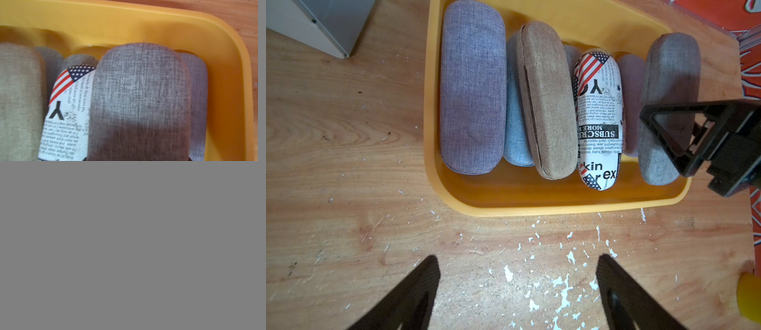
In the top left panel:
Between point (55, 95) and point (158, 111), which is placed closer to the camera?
point (158, 111)

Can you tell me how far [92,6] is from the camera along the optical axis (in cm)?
15.7

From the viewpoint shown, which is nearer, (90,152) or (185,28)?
(90,152)

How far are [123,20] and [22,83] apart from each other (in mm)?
126

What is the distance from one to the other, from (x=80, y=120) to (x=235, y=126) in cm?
14.4

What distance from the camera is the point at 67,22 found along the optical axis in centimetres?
18.9

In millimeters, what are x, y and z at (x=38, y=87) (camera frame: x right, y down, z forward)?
(-95, 7, 146)

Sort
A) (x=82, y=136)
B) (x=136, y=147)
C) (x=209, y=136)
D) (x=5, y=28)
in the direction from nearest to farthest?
1. (x=136, y=147)
2. (x=82, y=136)
3. (x=209, y=136)
4. (x=5, y=28)

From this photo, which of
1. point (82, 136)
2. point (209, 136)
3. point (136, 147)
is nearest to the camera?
point (136, 147)

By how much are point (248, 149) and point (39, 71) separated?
0.695 feet

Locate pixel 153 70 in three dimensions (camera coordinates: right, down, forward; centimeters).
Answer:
(1.4, -0.5, 7.7)

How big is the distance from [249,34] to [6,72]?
1.046ft

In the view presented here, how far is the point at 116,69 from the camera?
0.267 feet

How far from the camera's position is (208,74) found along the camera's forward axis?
168 mm

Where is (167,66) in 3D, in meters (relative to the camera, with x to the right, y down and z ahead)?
(0.023, -0.008, 0.076)

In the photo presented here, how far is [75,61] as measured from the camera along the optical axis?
17.4cm

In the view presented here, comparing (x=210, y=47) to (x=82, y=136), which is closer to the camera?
(x=82, y=136)

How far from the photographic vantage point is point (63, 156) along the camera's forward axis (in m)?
0.12

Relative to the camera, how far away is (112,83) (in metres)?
0.08

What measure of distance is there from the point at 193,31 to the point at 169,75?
0.350ft

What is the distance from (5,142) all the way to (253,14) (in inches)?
14.09

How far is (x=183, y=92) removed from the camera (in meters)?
0.07

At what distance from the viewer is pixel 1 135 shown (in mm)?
130
